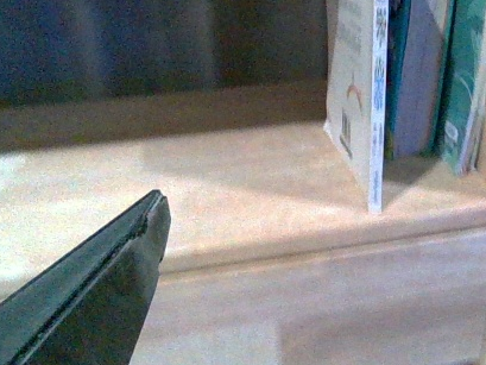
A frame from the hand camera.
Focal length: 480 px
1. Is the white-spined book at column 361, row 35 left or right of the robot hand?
right
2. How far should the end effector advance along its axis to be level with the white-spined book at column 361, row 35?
7.8 in
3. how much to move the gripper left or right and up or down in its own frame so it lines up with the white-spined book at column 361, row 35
right by 0.8 in, then down by 1.4 in
